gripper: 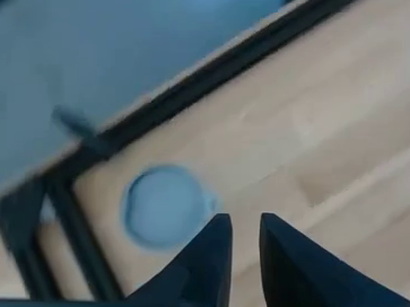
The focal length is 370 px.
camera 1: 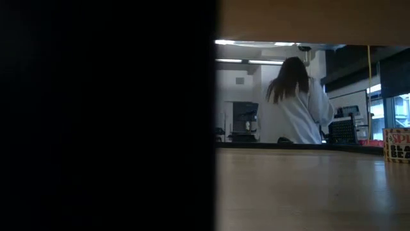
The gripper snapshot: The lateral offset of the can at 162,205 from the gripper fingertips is 0.044 meters to the left.
